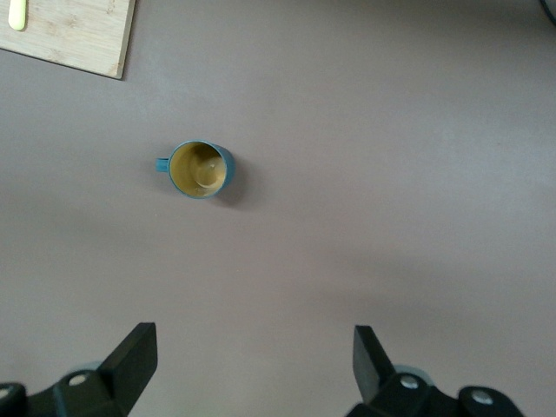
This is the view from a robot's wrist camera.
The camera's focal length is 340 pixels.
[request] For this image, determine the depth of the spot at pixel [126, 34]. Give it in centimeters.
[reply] 51.6 centimeters.
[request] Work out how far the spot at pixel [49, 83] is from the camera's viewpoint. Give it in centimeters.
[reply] 53.8 centimeters.
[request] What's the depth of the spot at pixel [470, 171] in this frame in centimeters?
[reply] 54.1 centimeters.
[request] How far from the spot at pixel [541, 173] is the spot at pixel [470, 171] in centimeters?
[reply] 11.5 centimeters.
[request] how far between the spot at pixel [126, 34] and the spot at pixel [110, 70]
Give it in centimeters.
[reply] 6.1 centimeters.
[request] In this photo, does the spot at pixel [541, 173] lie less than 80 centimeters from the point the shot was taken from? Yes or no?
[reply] Yes.
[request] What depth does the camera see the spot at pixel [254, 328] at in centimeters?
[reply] 59.5 centimeters.
